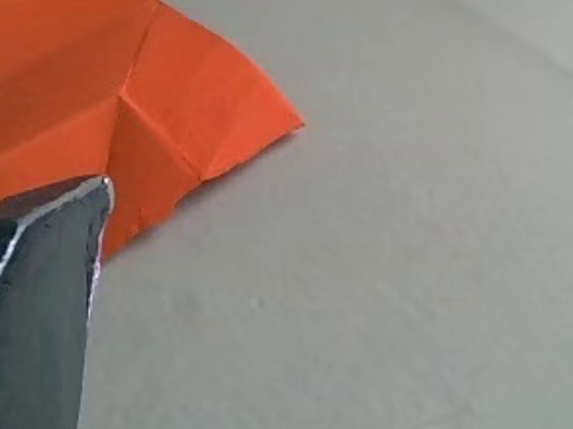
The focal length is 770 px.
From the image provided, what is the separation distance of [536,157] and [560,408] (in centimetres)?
6.8

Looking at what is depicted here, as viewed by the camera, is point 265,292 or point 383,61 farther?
point 383,61

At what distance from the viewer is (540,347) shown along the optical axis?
16.9 cm

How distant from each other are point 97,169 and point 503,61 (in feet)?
0.392

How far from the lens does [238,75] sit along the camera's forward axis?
0.697 feet

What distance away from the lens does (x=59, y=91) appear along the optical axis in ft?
0.672

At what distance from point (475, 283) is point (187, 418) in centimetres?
7.0

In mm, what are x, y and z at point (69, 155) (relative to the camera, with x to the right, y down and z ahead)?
(-53, -15, 192)

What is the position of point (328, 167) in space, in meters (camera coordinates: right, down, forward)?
(0.011, -0.012, 0.200)

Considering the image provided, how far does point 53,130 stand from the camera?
7.70 inches

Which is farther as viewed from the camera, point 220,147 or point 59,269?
point 220,147

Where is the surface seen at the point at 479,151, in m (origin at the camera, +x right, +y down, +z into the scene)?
(0.051, -0.017, 0.202)

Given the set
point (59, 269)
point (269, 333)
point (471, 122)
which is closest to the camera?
point (59, 269)

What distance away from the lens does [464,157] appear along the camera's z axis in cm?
20.1

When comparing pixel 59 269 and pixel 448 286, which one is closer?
pixel 59 269

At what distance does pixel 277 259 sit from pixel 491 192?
5.7cm

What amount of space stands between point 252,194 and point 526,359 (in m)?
0.074

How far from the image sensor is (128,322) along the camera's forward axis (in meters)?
0.173

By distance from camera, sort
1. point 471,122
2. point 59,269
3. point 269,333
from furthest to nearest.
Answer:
point 471,122
point 269,333
point 59,269

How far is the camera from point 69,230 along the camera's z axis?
8.9 centimetres

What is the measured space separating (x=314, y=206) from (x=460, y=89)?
0.192ft

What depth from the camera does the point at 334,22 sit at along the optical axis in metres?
0.232

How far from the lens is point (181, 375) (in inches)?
6.51
